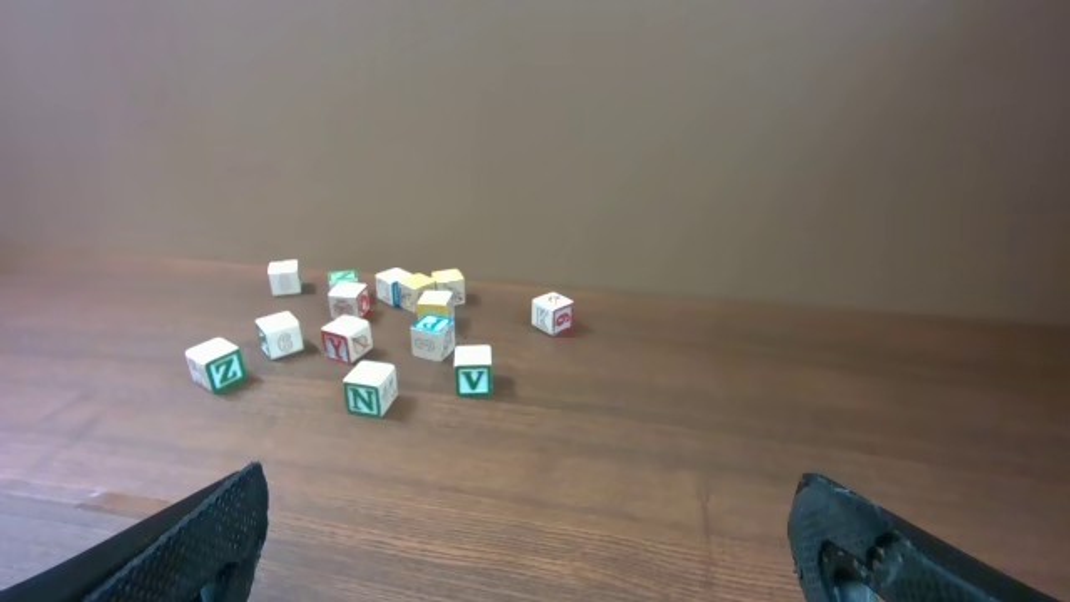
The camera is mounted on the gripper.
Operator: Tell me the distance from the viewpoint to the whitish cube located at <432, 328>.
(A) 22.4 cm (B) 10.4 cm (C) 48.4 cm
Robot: (C) 48.4 cm
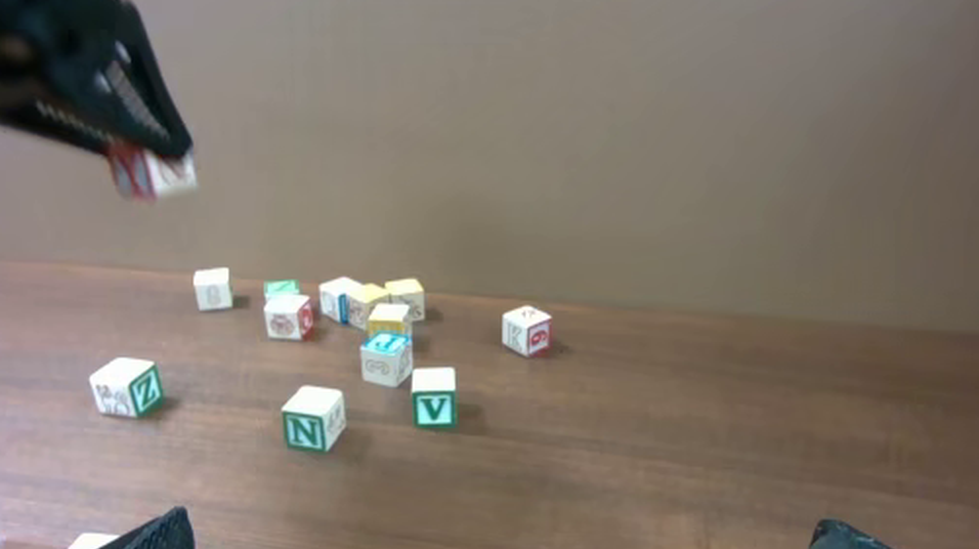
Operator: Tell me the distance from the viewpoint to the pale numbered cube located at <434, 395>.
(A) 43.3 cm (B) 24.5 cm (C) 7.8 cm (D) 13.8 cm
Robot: (A) 43.3 cm
